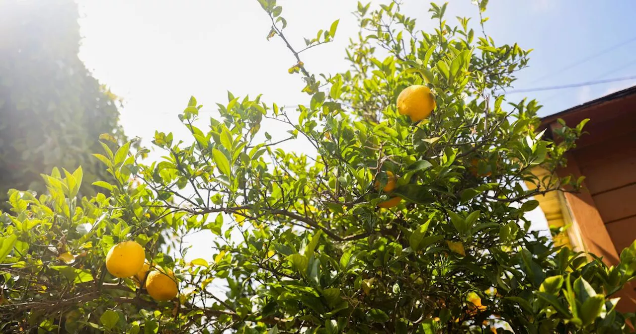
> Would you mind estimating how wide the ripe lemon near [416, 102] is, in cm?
approx. 7.0 centimeters
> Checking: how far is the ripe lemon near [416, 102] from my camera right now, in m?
approx. 0.790 meters
